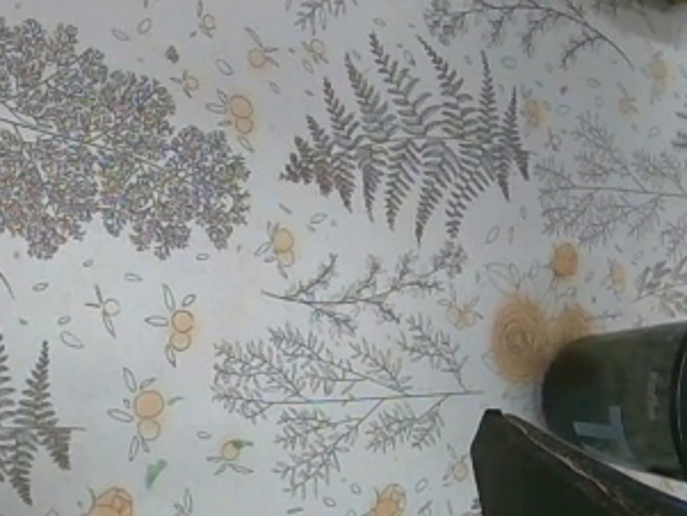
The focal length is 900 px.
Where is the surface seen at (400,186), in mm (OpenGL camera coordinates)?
(26, 34, -438)

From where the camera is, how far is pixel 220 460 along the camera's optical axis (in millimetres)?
365

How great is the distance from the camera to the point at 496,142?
0.48m

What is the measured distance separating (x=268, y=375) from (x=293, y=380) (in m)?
0.01

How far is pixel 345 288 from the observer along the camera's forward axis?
0.41 m

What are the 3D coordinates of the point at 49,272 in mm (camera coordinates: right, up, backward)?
(-111, -5, -328)

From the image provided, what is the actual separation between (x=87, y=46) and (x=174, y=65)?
0.124ft

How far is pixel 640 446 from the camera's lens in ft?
1.41

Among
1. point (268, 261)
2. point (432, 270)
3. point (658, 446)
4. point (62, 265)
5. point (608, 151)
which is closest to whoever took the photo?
point (62, 265)

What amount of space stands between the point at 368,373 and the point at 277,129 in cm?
11.9

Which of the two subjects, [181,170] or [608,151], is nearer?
[181,170]

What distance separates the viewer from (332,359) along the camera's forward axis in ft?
1.33

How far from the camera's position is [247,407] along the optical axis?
0.38 meters

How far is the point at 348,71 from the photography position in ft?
1.39

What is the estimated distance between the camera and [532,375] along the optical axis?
483 millimetres

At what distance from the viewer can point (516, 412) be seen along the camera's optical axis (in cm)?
47.3

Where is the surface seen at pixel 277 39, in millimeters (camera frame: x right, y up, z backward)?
(-30, 95, -401)

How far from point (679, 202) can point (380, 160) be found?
0.761 feet

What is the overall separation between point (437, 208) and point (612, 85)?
158 millimetres

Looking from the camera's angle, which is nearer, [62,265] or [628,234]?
[62,265]

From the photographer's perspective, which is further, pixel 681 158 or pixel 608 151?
pixel 681 158

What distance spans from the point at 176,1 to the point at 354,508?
0.23 metres

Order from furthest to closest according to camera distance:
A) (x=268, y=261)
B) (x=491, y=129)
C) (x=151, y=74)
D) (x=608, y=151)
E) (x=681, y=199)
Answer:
(x=681, y=199), (x=608, y=151), (x=491, y=129), (x=268, y=261), (x=151, y=74)
